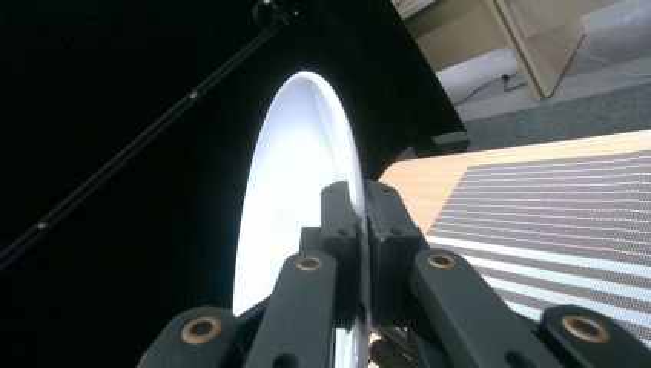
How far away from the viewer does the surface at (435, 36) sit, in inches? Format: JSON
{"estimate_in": 66.7}
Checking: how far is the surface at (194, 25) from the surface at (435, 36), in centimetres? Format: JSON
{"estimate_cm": 115.5}
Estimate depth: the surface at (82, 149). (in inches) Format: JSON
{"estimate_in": 42.0}
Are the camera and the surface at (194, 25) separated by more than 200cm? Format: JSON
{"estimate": false}
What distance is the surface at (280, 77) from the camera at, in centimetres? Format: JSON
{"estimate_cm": 143.7}
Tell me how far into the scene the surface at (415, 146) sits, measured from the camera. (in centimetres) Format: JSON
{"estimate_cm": 177.6}
